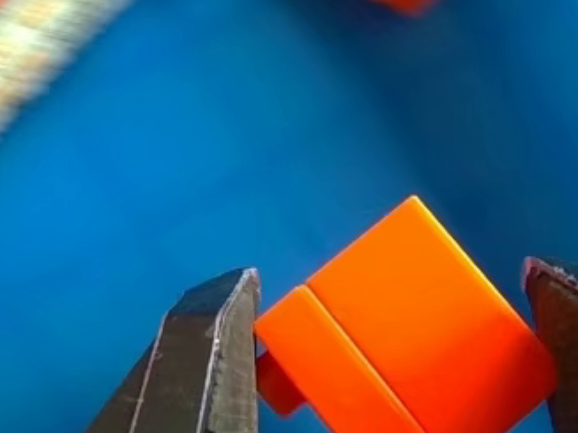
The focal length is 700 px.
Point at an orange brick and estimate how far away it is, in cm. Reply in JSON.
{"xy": [435, 331], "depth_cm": 9.3}
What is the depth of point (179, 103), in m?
0.134
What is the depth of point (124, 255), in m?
0.128
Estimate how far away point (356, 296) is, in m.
0.095
